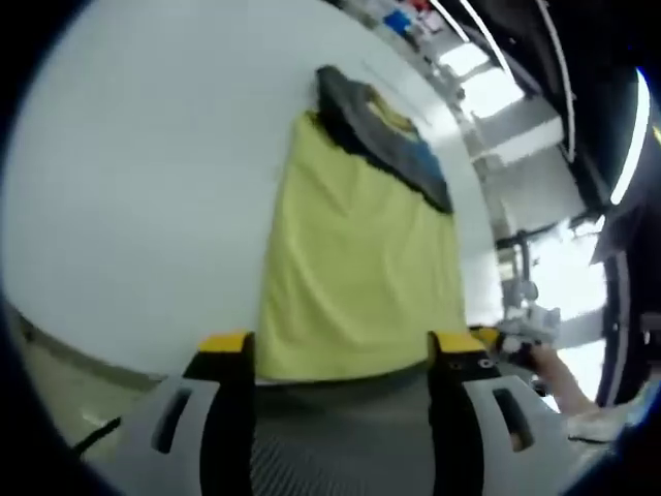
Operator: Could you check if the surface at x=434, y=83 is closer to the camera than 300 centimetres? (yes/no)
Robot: Yes
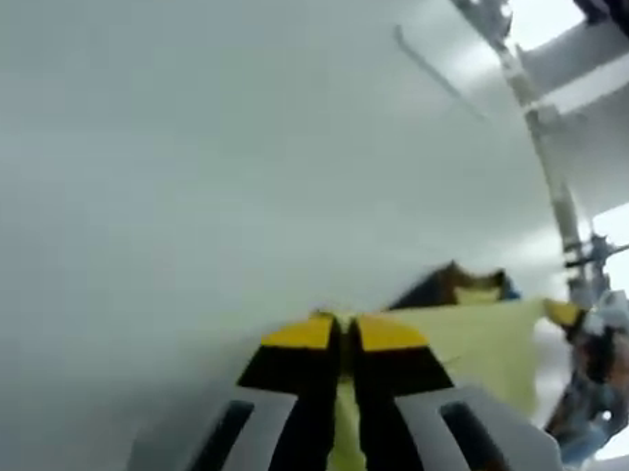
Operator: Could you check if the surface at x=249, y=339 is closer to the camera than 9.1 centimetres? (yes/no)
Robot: No
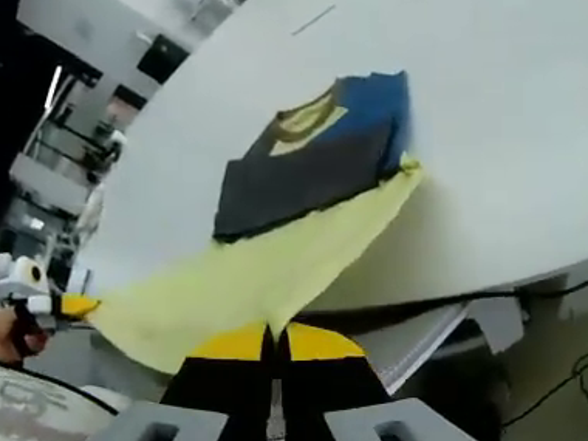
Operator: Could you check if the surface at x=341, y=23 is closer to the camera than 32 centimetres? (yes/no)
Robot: No
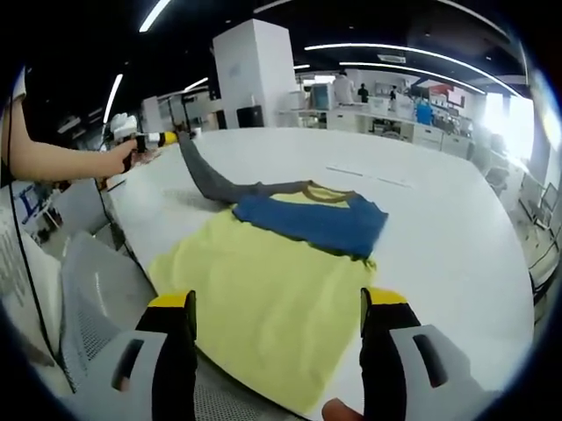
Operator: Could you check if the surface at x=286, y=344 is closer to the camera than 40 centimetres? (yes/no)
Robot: Yes
